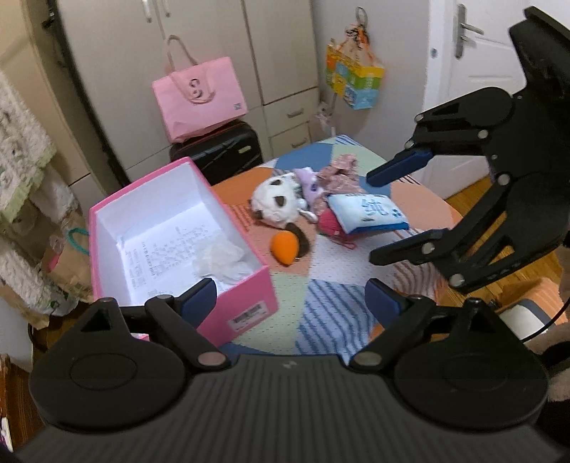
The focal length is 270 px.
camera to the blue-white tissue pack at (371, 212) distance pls It's 15.5 inches away.
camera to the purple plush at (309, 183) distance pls It's 18.0 inches away.
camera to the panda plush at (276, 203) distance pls It's 15.9 inches away.
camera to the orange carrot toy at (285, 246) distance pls It's 14.8 inches away.
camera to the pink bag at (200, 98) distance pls It's 34.5 inches away.
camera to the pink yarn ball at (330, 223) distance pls It's 15.6 inches away.
